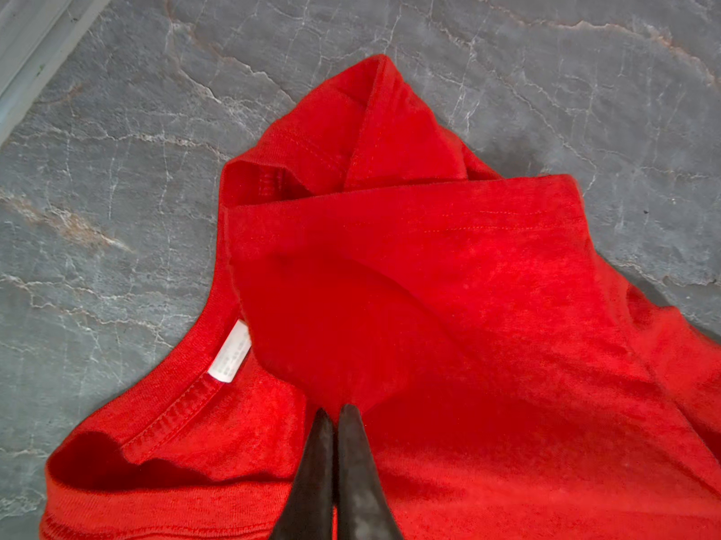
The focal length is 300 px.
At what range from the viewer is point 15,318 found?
124mm

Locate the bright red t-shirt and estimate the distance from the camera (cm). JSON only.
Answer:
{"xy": [444, 304], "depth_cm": 14.8}

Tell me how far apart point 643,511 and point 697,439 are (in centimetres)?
4.3

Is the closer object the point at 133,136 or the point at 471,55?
the point at 133,136

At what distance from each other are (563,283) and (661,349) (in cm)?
7.1

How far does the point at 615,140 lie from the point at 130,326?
27.7 centimetres

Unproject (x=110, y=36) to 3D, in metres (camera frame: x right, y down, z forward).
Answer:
(-0.121, -0.106, 0.133)

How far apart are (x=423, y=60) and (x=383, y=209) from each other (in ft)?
0.29

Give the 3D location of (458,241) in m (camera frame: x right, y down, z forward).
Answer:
(0.044, -0.013, 0.144)

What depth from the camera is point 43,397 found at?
126mm

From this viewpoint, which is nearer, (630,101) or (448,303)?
(448,303)

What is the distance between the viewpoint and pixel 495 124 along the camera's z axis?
17.1cm

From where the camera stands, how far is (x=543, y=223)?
14.9cm

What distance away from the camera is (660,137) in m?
0.19

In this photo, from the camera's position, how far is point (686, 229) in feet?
0.64

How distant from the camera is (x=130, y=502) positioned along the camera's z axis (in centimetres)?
12.1

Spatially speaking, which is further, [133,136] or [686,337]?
[686,337]

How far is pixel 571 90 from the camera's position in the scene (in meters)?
0.18
